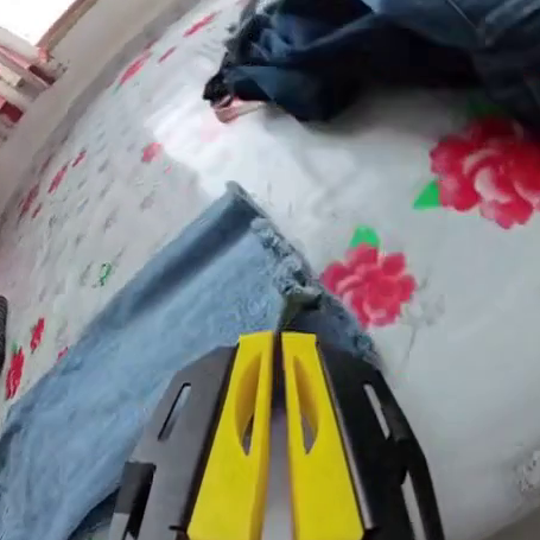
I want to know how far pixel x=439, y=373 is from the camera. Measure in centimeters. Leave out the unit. 20.8
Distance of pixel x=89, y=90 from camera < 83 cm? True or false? False
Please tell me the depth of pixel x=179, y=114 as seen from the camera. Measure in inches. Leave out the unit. 26.5
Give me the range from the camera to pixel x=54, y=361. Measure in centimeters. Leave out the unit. 54.3
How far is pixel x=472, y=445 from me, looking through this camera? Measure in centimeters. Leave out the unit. 17.3
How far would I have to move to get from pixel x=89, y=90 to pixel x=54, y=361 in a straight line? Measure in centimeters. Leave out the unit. 154.0
